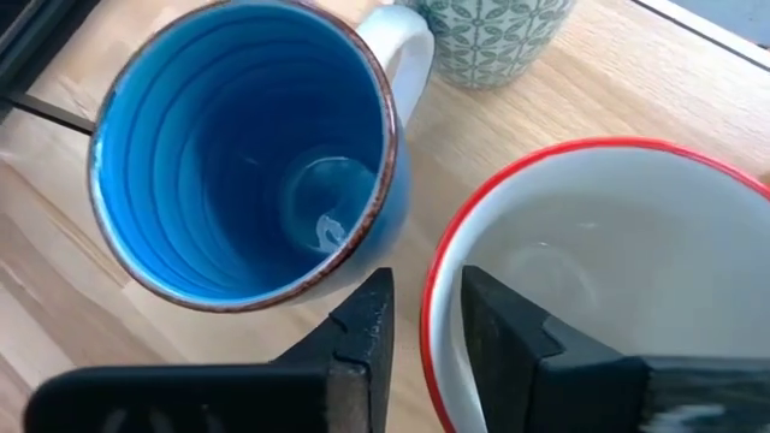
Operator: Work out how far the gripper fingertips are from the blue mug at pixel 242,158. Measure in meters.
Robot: 0.097 m.
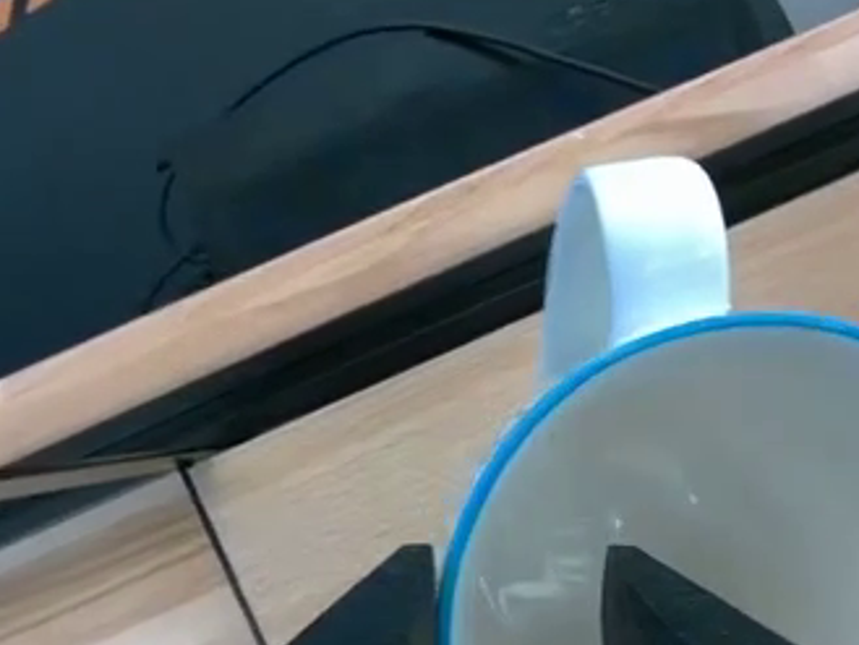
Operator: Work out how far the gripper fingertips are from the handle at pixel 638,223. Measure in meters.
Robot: 0.054 m.
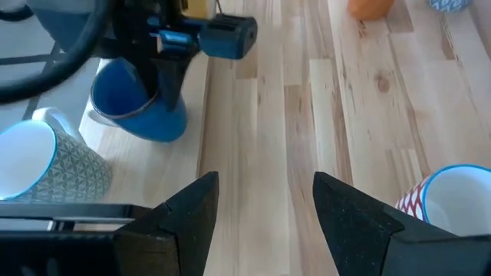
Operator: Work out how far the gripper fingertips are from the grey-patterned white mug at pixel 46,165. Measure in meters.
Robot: 0.245 m.
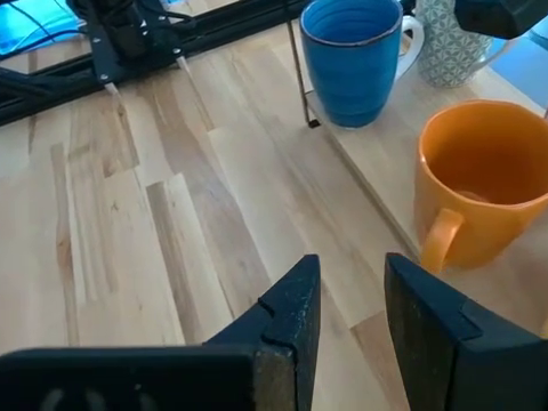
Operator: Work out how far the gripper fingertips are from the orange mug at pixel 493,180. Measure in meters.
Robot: 0.217 m.
